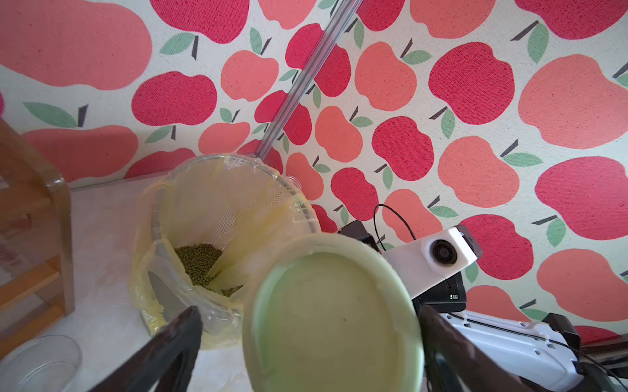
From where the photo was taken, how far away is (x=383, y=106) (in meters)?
0.641

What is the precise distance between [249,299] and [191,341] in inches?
0.99

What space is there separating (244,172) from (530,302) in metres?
0.785

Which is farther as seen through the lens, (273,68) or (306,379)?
(273,68)

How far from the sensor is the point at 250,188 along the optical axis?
0.398m

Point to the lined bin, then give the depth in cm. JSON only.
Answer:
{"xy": [288, 189], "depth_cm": 39.3}

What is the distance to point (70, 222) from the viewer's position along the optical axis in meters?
0.200

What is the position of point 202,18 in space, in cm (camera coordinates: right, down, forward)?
(-19.8, -30.2, 40.6)

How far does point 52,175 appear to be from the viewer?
169 millimetres

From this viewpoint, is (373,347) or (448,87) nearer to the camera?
(373,347)

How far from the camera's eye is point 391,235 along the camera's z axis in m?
0.722

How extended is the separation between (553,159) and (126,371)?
0.739 meters

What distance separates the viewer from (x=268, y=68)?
0.611 metres

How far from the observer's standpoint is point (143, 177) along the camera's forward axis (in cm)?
55.3

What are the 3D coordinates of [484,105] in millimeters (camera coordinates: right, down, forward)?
(418, -194, 524)

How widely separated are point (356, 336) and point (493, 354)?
312 millimetres

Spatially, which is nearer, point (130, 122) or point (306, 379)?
point (306, 379)

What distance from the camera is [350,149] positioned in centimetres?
72.2
